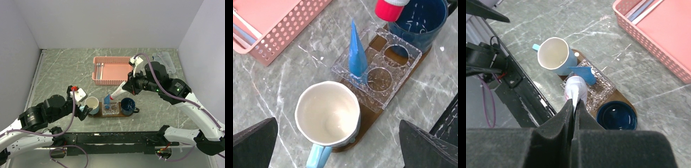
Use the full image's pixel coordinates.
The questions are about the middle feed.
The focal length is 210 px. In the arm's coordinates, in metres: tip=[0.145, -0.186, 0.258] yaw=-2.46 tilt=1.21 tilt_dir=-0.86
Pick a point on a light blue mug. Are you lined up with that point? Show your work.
Light blue mug: pixel (327, 112)
Where the gripper would land, going straight down: (353, 152)
Gap right in the picture ~ -0.038 m
Gap up in the picture ~ 0.058 m
Picture right, in the arm's axes = (cos(yaw), sin(yaw)) = (cos(-2.46), sin(-2.46)) = (-0.777, -0.630)
Picture up, in the arm's axes = (-sin(yaw), cos(yaw)) = (0.630, -0.777)
Move = gap right * picture right + gap up * picture up = -0.038 * (-0.777, -0.630) + 0.058 * (0.630, -0.777) = (0.066, -0.021) m
Target = tip + move = (0.145, -0.186) + (0.066, -0.021) = (0.211, -0.207) m
Length of the move = sqrt(0.066**2 + (-0.021)**2) = 0.069 m
Lined up (within 0.02 m)? 0.069 >= 0.02, so no
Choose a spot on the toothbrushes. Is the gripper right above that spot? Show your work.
Toothbrushes: pixel (239, 30)
Where the gripper would land, going straight down: (353, 152)
Gap right in the picture ~ -0.255 m
Gap up in the picture ~ 0.265 m
Picture right, in the arm's axes = (cos(yaw), sin(yaw)) = (cos(-2.46), sin(-2.46)) = (-0.777, -0.630)
Picture up, in the arm's axes = (-sin(yaw), cos(yaw)) = (0.630, -0.777)
Move = gap right * picture right + gap up * picture up = -0.255 * (-0.777, -0.630) + 0.265 * (0.630, -0.777) = (0.365, -0.045) m
Target = tip + move = (0.145, -0.186) + (0.365, -0.045) = (0.510, -0.231) m
Length of the move = sqrt(0.365**2 + (-0.045)**2) = 0.368 m
Lined up (within 0.02 m)? 0.368 >= 0.02, so no
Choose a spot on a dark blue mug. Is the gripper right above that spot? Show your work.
Dark blue mug: pixel (421, 21)
Where the gripper would land, going straight down: (353, 152)
Gap right in the picture ~ 0.131 m
Gap up in the picture ~ 0.233 m
Picture right, in the arm's axes = (cos(yaw), sin(yaw)) = (cos(-2.46), sin(-2.46)) = (-0.777, -0.630)
Picture up, in the arm's axes = (-sin(yaw), cos(yaw)) = (0.630, -0.777)
Move = gap right * picture right + gap up * picture up = 0.131 * (-0.777, -0.630) + 0.233 * (0.630, -0.777) = (0.045, -0.264) m
Target = tip + move = (0.145, -0.186) + (0.045, -0.264) = (0.190, -0.450) m
Length of the move = sqrt(0.045**2 + (-0.264)**2) = 0.268 m
Lined up (within 0.02 m)? 0.268 >= 0.02, so no
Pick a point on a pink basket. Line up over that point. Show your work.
Pink basket: pixel (300, 26)
Where the gripper would land, going straight down: (353, 152)
Gap right in the picture ~ -0.109 m
Gap up in the picture ~ 0.256 m
Picture right, in the arm's axes = (cos(yaw), sin(yaw)) = (cos(-2.46), sin(-2.46)) = (-0.777, -0.630)
Picture up, in the arm's axes = (-sin(yaw), cos(yaw)) = (0.630, -0.777)
Move = gap right * picture right + gap up * picture up = -0.109 * (-0.777, -0.630) + 0.256 * (0.630, -0.777) = (0.246, -0.130) m
Target = tip + move = (0.145, -0.186) + (0.246, -0.130) = (0.391, -0.316) m
Length of the move = sqrt(0.246**2 + (-0.130)**2) = 0.278 m
Lined up before the move (within 0.02 m)? 0.278 >= 0.02, so no
